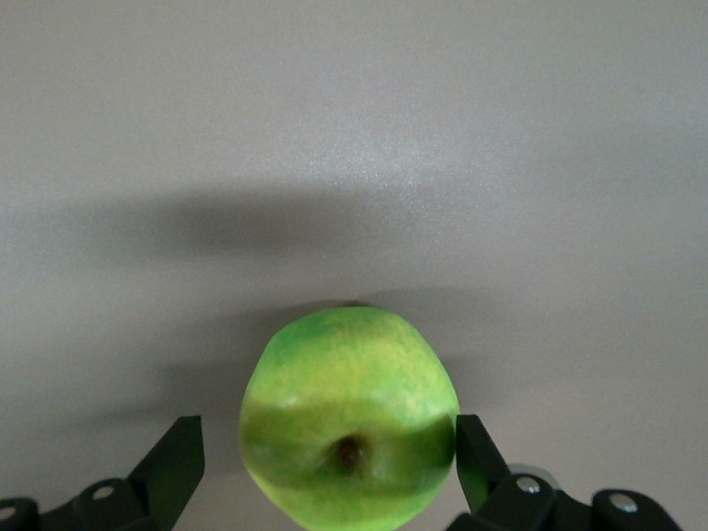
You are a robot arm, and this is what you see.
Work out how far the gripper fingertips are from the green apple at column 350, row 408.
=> ~33 mm.
